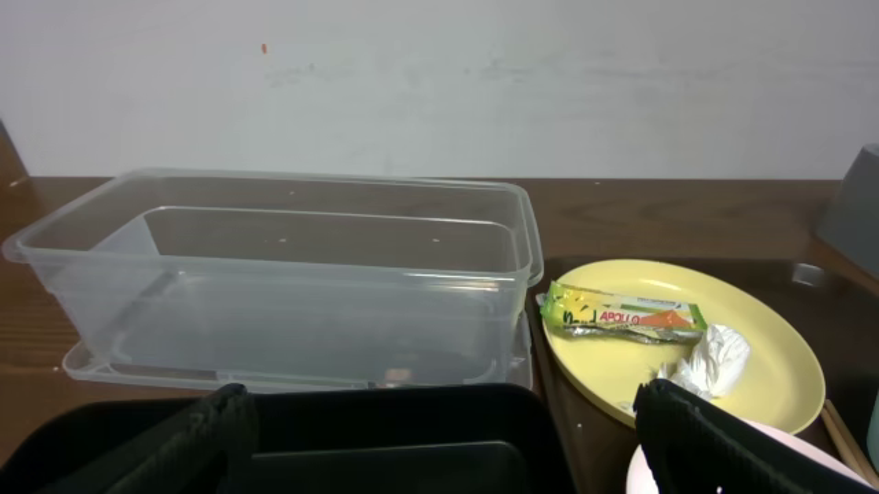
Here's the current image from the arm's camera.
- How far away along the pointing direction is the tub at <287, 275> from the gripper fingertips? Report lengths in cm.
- about 15.0 centimetres
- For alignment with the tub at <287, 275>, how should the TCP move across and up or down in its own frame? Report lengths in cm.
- 8.8 centimetres to the left, then 5.3 centimetres down
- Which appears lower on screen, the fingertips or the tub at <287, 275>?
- the fingertips
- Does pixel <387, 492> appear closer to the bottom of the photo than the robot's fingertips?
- yes
